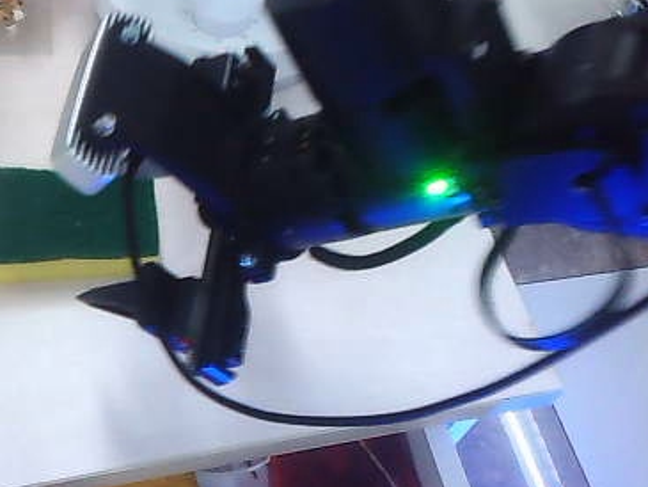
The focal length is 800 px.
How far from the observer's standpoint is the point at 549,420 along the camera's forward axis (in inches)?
53.33

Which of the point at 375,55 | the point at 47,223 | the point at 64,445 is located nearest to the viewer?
the point at 375,55

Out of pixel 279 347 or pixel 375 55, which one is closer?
pixel 375 55

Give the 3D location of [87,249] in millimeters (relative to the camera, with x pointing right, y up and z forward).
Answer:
(-138, -4, 465)

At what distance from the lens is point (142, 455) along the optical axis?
1.426 ft

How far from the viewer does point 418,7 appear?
0.874 ft

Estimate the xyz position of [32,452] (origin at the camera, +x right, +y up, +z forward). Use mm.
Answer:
(-154, -111, 424)

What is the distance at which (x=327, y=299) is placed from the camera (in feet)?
1.69

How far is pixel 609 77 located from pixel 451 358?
0.882ft

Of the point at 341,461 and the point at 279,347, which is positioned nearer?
the point at 279,347

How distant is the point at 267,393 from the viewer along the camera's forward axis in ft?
1.54

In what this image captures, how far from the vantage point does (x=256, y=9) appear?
1.898ft

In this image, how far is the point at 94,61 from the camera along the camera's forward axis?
1.011 feet

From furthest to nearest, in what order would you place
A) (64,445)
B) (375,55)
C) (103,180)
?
1. (64,445)
2. (103,180)
3. (375,55)

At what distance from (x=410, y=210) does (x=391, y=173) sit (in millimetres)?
19

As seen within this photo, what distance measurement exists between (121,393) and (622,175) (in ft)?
0.98

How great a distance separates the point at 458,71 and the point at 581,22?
1870 millimetres

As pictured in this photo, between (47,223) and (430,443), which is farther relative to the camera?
(430,443)

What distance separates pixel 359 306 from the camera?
20.34 inches

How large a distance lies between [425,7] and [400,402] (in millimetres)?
276

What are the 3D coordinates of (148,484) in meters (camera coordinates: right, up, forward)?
(-0.113, -0.155, 0.521)

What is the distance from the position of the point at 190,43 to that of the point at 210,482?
1.032ft

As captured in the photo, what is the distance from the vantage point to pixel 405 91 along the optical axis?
0.28 metres
